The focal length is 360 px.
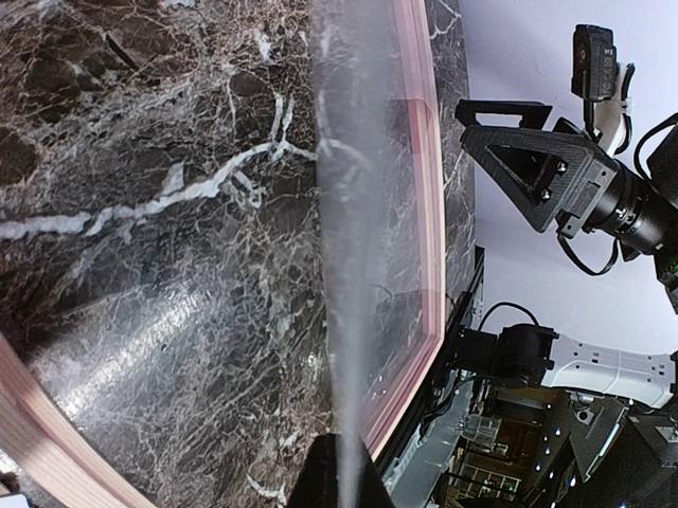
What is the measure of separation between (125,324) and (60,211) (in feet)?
0.147

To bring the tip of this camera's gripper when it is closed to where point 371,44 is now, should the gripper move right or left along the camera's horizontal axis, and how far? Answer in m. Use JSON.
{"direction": "right", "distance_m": 0.025}

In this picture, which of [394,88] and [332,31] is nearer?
[332,31]

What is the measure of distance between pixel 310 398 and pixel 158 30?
21.2 cm

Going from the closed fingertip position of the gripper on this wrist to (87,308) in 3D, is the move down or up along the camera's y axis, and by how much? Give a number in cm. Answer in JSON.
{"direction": "up", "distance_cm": 3.7}

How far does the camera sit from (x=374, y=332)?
10.98 inches

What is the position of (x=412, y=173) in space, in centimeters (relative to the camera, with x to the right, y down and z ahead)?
(7.0, -6.9, 29.7)

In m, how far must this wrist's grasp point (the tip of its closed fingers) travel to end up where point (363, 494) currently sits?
0.032

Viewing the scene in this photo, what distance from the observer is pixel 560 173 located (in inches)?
7.44

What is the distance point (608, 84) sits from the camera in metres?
0.176

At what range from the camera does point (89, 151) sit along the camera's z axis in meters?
0.092

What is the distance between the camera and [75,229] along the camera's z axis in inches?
3.64

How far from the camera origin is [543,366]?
0.401 metres

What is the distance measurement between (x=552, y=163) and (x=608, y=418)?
30.63 inches

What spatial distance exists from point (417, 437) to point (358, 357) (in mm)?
289

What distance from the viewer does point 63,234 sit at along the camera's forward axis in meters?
0.089

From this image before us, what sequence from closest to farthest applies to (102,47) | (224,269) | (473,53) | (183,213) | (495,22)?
1. (102,47)
2. (183,213)
3. (224,269)
4. (495,22)
5. (473,53)

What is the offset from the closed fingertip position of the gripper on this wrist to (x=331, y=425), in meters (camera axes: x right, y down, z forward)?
(-0.002, 0.070, 0.152)

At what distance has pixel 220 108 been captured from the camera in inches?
5.16

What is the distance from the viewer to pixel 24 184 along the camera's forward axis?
0.076 meters

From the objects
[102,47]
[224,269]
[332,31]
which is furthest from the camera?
[332,31]

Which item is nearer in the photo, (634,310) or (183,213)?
(183,213)

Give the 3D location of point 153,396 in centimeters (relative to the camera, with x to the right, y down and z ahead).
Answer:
(-6.9, 5.5, 12.3)

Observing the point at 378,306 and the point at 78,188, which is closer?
the point at 78,188

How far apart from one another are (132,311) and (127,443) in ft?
0.178

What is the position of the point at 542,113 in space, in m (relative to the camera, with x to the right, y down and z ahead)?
(0.174, -0.115, 0.246)

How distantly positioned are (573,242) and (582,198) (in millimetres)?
413
